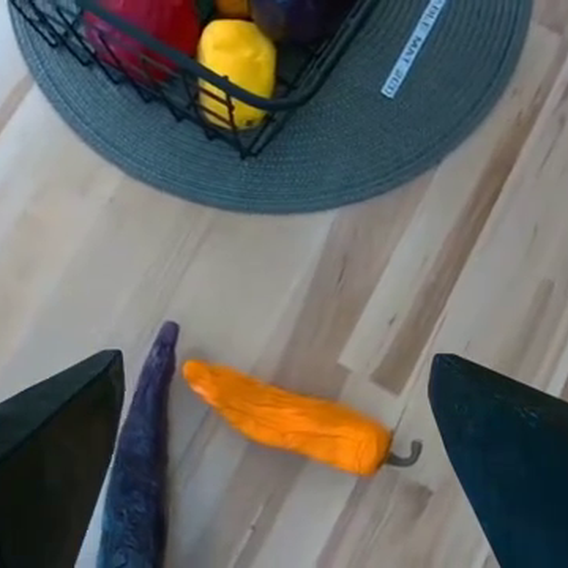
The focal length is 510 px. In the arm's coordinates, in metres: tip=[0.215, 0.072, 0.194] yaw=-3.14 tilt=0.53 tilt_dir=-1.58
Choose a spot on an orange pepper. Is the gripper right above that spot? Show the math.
Orange pepper: at (284, 417)
Where the gripper would land: (258, 382)
Gap right in the picture ~ 0.014 m
Gap up in the picture ~ -0.019 m
Picture right, in the arm's axes = (cos(yaw), sin(yaw)) = (cos(-3.14), sin(-3.14)) = (-1.000, -0.002)
Picture up, in the arm's axes = (-sin(yaw), cos(yaw)) = (0.002, -1.000)
Move = gap right * picture right + gap up * picture up = 0.014 * (-1.000, -0.002) + (-0.019) * (0.002, -1.000) = (-0.014, 0.019) m
Goal = tip + move = (0.215, 0.072) + (-0.014, 0.019) = (0.201, 0.091) m
Distance to move = sqrt((-0.014)**2 + 0.019**2) = 0.024 m
Lined up (within 0.02 m)? 0.024 >= 0.02, so no
